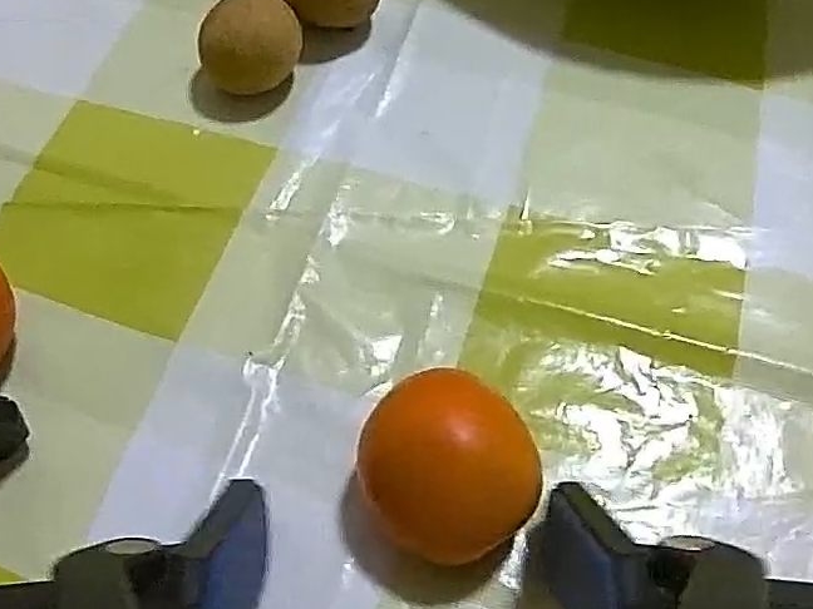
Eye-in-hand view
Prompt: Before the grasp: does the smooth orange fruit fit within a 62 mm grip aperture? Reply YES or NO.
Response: YES.

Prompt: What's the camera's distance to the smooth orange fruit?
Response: 134 mm.

